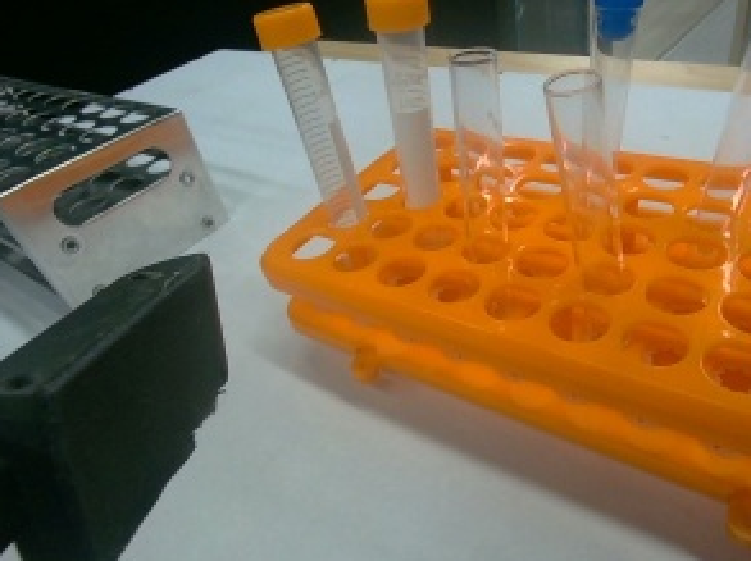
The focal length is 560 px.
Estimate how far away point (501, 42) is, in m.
1.578
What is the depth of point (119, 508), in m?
0.064
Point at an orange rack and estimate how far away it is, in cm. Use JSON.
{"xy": [639, 385], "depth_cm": 14.8}
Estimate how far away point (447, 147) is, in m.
0.278
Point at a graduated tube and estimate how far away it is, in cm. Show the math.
Position in the image: (285, 26)
Edges: (280, 8), (360, 222)
Size in the image = √((360 − 280)² + (222 − 8)²) = 228 px
Actual size ≈ 8.3 cm
Distance = focal length × actual size ÷ size in the image = 560 × 8.3 ÷ 228 = 20.4 cm
